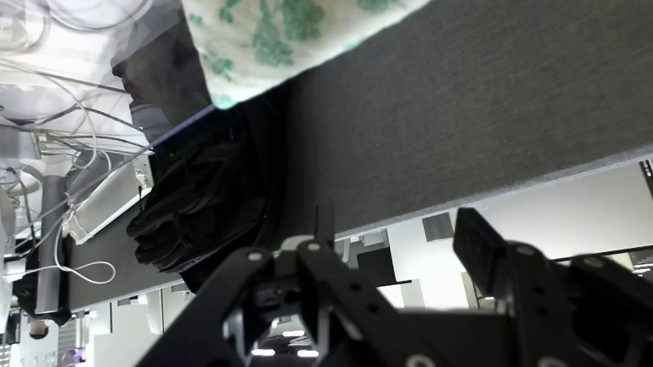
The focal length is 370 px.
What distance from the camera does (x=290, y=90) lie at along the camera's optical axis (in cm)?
71.9

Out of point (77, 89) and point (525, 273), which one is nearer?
point (525, 273)

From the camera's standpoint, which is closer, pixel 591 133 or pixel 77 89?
pixel 591 133

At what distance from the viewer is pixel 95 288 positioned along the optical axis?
1.38 metres

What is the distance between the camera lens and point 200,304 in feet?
0.31

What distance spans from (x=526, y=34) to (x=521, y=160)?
0.15 m

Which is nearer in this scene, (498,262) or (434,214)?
(498,262)

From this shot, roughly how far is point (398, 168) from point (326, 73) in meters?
0.24

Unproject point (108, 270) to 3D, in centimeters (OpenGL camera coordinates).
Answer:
(-77.3, -29.9, -131.4)

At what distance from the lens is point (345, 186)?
1.939 feet

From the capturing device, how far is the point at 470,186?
45.0 centimetres

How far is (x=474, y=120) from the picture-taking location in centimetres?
45.6

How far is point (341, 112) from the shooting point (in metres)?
0.62

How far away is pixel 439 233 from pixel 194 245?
0.43 meters

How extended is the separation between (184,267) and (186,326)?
560mm

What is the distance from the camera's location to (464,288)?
313.4 centimetres

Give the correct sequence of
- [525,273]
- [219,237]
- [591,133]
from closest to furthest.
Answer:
[525,273], [591,133], [219,237]

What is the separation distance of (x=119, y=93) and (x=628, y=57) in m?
0.91

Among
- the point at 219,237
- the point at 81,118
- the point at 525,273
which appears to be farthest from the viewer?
the point at 81,118

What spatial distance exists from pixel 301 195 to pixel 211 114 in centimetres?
21.1

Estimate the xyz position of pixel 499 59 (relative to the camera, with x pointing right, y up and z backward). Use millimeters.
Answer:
(202, 150, -445)

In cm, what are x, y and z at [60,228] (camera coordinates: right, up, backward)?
(-108.2, -17.5, -151.4)

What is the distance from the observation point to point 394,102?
1.791 feet
